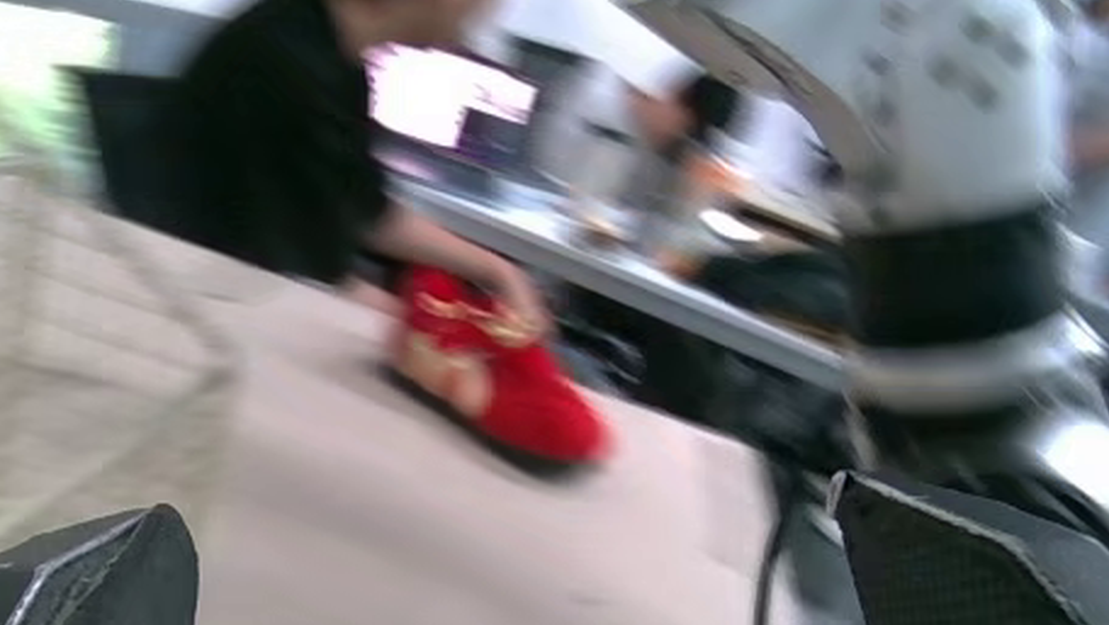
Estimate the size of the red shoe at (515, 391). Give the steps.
True span: about 14.0 cm
Edges: (404, 314), (606, 454)
Span in the image = sqrt((606 - 404)^2 + (454 - 314)^2) = 246 px
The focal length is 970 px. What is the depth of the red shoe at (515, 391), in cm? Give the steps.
Distance from the camera = focal length * true span / span in the image = 970 * 14.0 / 246 = 55.2 cm
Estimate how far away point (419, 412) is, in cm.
54.9
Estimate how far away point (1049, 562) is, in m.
0.07
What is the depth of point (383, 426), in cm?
51.7
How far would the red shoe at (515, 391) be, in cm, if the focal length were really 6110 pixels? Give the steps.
Distance from the camera = focal length * true span / span in the image = 6110 * 14.0 / 246 = 347.7 cm
